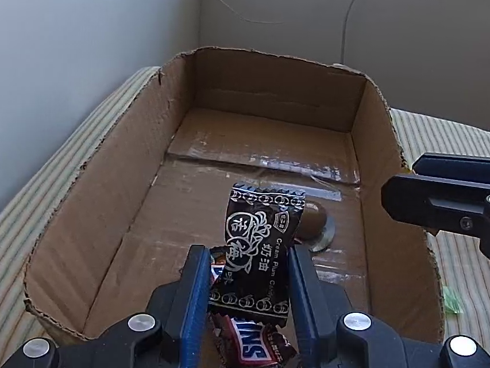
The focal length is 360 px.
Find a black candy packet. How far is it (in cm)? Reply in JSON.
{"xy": [263, 217], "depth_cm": 12.6}
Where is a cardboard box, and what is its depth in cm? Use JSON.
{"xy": [219, 118], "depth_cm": 32.0}
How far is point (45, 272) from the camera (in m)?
0.131
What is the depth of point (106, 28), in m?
0.334
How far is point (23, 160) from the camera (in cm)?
24.2
